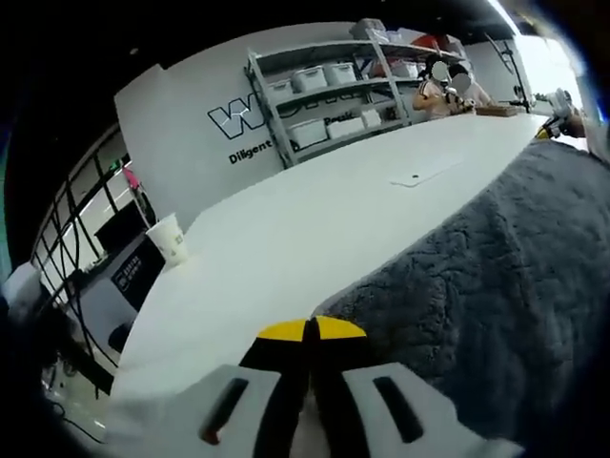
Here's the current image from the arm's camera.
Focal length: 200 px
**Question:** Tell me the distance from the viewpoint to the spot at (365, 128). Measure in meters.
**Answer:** That's 2.073 m.

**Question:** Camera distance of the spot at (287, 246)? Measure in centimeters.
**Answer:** The camera is 23.1 cm from the spot at (287, 246).

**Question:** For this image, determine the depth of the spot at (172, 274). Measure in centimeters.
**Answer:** Close to 29.0 cm.

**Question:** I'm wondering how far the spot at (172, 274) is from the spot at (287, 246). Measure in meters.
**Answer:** Close to 0.230 m.

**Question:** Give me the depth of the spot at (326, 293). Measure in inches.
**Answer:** 5.7 in from the camera.

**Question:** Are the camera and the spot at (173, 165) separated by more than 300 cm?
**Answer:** no

